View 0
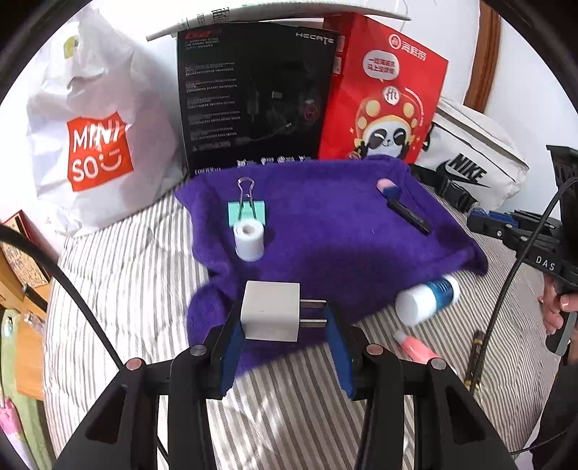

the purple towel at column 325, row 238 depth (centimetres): 24.9
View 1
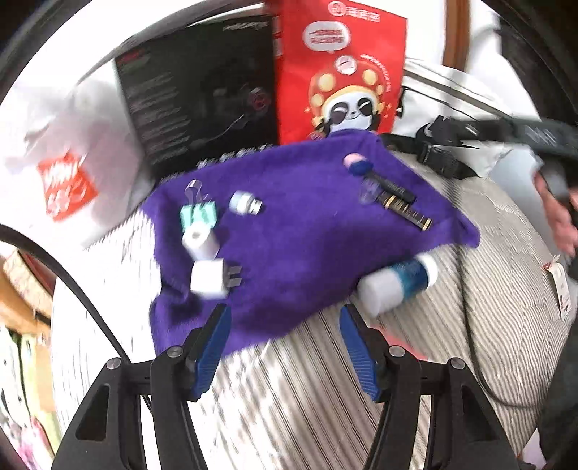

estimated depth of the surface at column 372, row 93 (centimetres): 27.8
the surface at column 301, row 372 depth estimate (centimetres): 16.2
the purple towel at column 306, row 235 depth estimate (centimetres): 23.6
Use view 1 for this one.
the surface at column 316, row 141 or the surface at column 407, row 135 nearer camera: surface at column 316, row 141
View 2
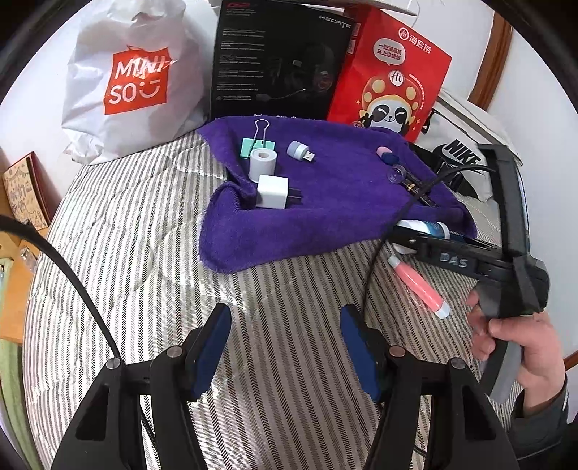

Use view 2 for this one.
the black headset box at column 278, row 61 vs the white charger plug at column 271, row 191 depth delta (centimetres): 4.8
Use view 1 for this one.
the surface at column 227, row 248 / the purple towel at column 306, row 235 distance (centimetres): 8.6
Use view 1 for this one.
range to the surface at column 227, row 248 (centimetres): 23.1
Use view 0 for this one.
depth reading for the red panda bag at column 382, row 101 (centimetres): 26.7
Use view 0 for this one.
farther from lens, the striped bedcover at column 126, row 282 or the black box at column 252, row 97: black box
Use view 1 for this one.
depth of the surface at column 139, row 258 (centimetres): 23.5
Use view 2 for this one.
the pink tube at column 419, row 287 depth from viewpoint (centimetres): 18.5
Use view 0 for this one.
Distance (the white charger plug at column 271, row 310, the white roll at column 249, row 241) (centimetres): 10.9
